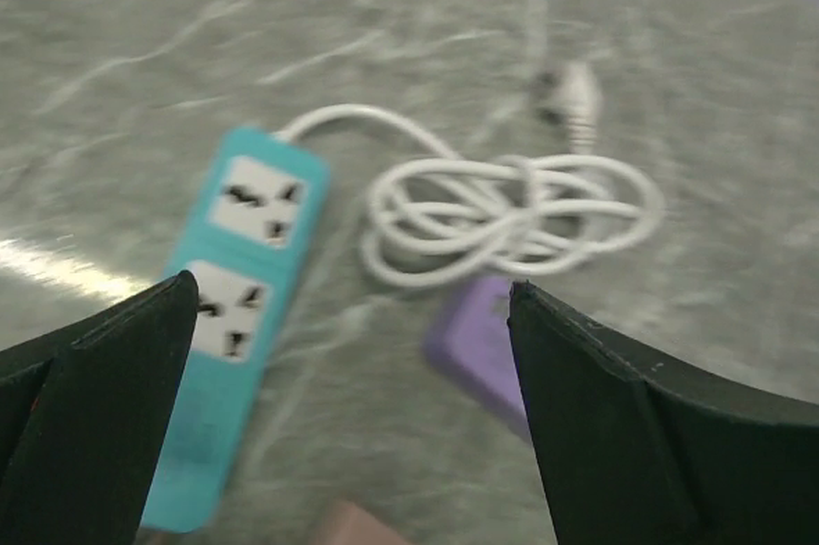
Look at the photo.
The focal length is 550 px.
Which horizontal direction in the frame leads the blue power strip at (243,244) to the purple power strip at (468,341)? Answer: right
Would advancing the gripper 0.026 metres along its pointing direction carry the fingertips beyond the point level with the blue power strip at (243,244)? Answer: no
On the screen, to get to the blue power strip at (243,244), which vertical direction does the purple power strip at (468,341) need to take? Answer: up
